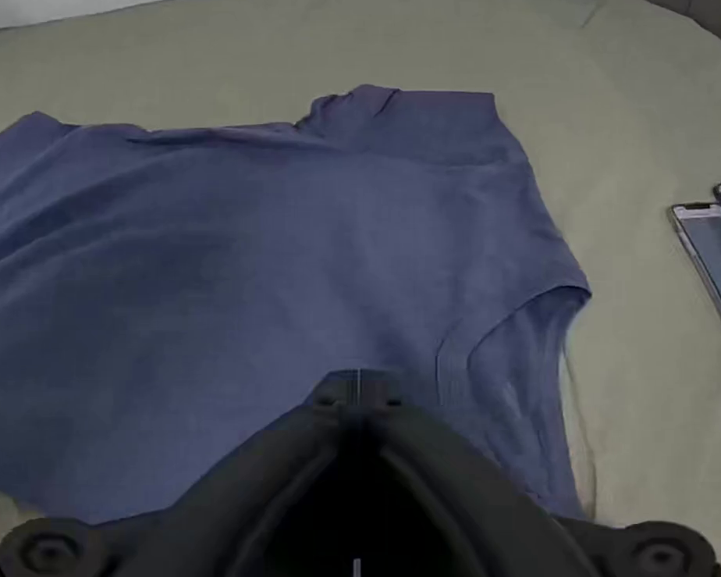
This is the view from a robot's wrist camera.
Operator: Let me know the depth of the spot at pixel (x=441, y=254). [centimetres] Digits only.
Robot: 31.7
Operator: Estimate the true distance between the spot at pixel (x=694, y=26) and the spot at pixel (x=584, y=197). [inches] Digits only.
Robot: 23.1
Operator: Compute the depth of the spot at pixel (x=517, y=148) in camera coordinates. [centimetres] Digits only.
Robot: 38.3
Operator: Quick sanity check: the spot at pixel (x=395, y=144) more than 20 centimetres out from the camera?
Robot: yep
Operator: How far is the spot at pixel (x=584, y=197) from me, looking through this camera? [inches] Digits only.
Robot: 13.9
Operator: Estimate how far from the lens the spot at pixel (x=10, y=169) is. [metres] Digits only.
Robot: 0.391
